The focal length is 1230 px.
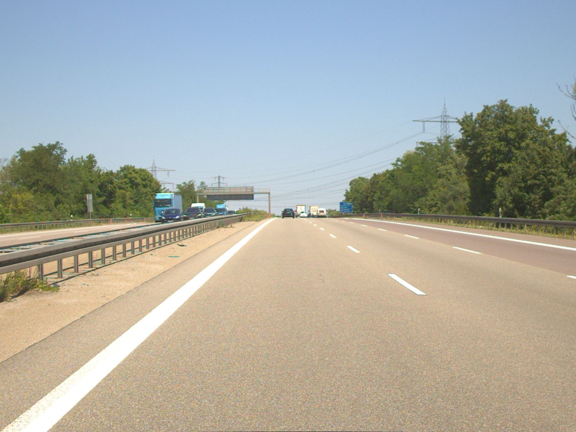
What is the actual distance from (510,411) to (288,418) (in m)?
1.63

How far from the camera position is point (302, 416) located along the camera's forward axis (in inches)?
345

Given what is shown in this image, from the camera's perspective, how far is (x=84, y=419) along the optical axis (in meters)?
8.48

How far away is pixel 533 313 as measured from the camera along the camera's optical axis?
17.1m

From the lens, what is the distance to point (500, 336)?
14.1 metres

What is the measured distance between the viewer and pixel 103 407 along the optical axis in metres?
9.10

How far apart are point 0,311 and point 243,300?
3.76 meters

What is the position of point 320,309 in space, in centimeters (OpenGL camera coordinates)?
(46, -131, -1729)

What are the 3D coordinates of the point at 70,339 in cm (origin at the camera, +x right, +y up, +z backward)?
(-236, -133, -1340)

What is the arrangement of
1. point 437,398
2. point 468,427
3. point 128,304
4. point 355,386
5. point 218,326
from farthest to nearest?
1. point 128,304
2. point 218,326
3. point 355,386
4. point 437,398
5. point 468,427

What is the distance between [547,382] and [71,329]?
20.5 ft

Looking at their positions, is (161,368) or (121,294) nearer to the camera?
(161,368)

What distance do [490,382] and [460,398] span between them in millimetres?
940

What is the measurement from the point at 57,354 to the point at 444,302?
318 inches

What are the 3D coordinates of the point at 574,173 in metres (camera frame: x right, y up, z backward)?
(15.87, 2.33, -68.40)

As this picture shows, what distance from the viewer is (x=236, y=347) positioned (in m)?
12.9

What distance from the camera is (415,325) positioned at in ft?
49.5

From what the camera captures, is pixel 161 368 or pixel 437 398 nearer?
pixel 437 398

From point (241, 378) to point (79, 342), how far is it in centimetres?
316

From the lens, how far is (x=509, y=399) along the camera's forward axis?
9628mm

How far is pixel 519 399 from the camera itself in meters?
9.66

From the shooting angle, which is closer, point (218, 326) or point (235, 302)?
point (218, 326)

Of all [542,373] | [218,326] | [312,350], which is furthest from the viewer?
[218,326]
